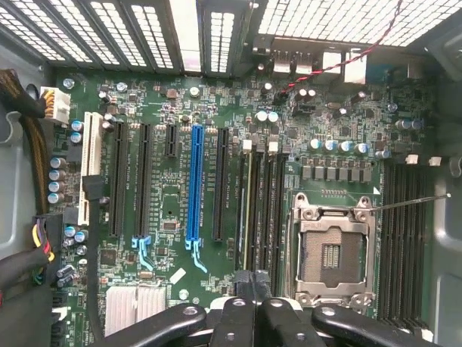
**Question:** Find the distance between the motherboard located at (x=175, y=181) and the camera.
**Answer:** 9.6 in

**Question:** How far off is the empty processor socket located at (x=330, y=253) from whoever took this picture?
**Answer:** 9.8 in

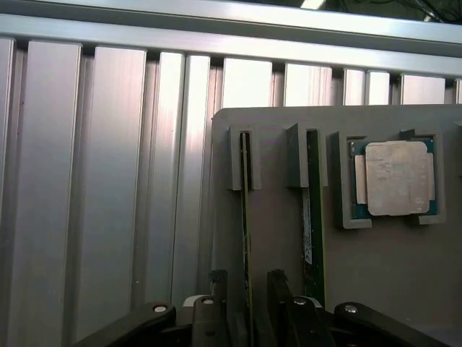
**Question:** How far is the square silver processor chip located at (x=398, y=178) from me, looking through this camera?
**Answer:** 6.5 in

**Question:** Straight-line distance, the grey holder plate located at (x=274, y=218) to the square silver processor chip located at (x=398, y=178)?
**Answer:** 3.0 in

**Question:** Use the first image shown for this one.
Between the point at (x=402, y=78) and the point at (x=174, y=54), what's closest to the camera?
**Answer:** the point at (x=174, y=54)

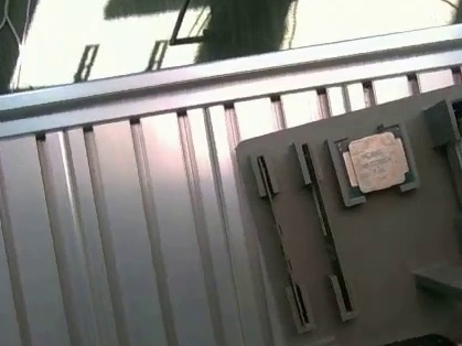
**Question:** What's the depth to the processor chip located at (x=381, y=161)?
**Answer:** 13.6 in

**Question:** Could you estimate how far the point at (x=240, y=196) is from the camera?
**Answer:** 14.5 in

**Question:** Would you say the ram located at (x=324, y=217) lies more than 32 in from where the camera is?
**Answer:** no

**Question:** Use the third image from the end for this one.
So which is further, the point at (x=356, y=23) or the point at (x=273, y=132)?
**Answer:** the point at (x=273, y=132)

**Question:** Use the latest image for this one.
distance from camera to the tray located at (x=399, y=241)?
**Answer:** 13.8 in

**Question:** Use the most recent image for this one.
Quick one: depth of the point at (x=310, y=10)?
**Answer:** 49.3 in

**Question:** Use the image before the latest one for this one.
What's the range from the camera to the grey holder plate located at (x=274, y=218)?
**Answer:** 6.8 in

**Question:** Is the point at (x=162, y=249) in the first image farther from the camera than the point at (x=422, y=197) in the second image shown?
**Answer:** yes

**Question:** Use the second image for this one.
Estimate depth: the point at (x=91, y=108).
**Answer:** 6.9 in

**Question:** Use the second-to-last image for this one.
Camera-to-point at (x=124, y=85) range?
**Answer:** 7.0 in

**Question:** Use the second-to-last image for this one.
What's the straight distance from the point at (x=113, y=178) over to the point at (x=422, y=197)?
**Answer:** 7.3 in

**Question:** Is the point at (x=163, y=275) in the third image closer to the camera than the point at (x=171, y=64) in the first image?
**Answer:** no

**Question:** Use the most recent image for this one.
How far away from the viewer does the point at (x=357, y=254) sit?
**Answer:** 13.8 in

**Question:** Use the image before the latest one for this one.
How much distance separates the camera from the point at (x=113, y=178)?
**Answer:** 6.9 in

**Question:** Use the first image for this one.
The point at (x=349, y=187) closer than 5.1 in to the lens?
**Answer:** no

